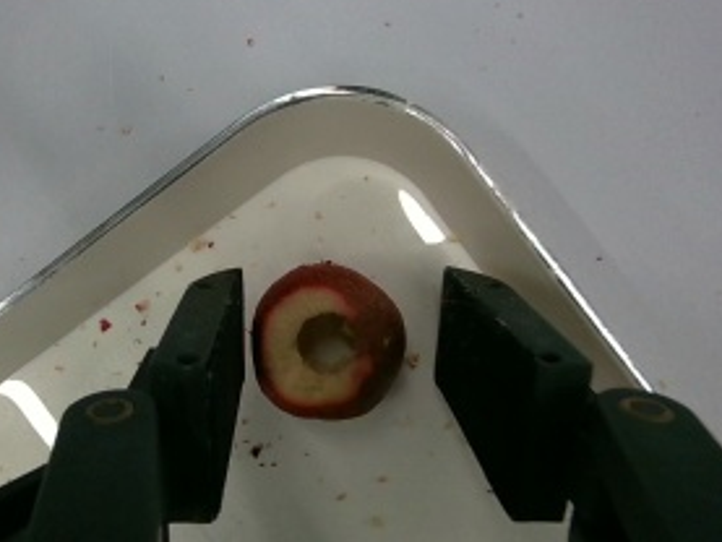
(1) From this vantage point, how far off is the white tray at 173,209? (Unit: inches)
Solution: 4
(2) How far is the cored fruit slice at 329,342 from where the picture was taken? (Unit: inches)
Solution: 4
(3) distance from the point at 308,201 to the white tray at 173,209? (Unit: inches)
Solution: 1
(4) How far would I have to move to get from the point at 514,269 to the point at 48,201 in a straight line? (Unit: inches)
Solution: 4
